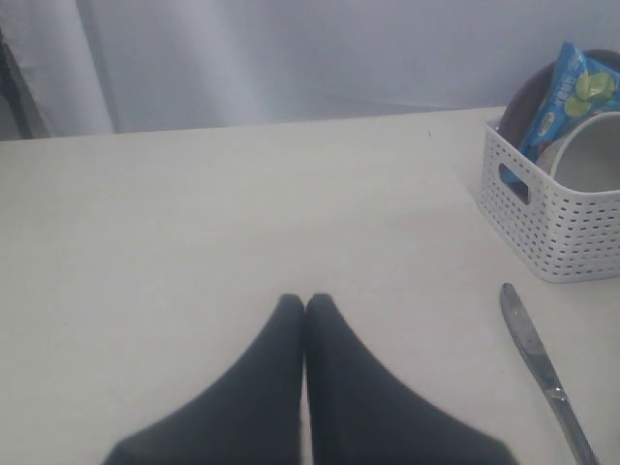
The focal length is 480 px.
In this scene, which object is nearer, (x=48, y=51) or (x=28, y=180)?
(x=28, y=180)

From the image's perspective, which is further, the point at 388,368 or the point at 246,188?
the point at 246,188

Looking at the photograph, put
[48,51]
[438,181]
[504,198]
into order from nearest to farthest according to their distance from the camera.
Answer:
[504,198] → [438,181] → [48,51]

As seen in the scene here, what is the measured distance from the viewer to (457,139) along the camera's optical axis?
2.077 ft

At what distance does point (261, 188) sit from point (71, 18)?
56.7cm

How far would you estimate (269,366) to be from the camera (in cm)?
7.9

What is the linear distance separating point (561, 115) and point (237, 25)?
0.633 meters

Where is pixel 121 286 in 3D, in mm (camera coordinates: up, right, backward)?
(-65, -161, -414)

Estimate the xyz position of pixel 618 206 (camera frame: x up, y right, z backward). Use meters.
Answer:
(0.003, 0.223, -0.346)

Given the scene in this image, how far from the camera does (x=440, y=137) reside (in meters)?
0.643

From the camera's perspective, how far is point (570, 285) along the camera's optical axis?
0.397 m

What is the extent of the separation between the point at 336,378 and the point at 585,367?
32.6cm

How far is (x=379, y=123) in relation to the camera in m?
0.688

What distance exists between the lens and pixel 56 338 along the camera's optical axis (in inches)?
14.47

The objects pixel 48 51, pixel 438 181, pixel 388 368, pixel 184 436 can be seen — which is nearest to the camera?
pixel 184 436

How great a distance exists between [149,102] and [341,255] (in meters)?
0.674

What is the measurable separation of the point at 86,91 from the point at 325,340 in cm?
97.0

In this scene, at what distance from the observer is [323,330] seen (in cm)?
9.3

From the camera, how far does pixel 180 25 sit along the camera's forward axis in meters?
0.867

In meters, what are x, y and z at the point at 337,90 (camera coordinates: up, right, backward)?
(0.244, 0.059, -0.967)

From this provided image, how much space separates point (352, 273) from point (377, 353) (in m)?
0.087

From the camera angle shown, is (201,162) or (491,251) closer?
(491,251)

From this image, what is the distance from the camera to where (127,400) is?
0.321 metres
